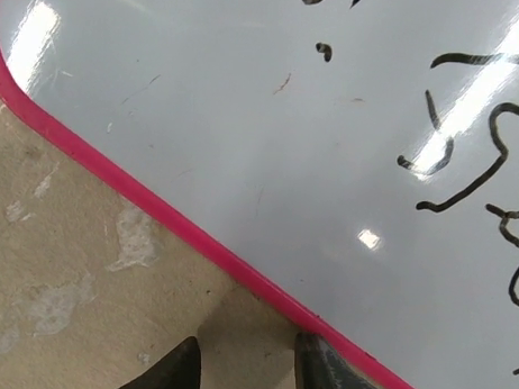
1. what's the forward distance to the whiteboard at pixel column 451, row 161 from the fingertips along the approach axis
0.028 m
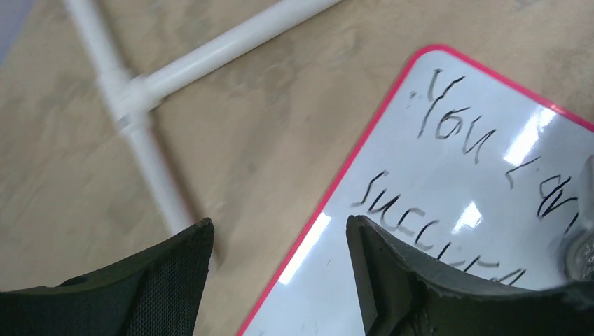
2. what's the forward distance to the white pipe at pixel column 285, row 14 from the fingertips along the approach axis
0.213 m
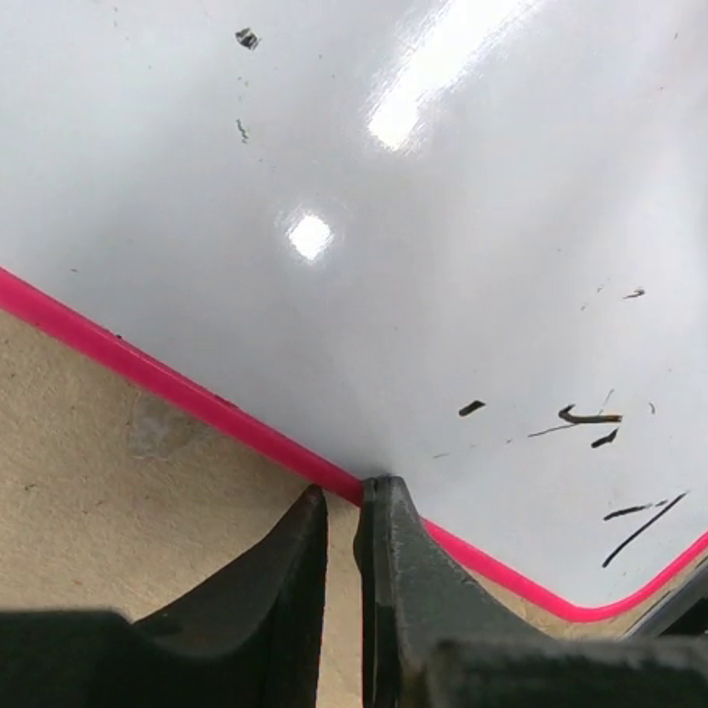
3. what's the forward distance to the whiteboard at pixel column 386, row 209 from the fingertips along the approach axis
0.018 m
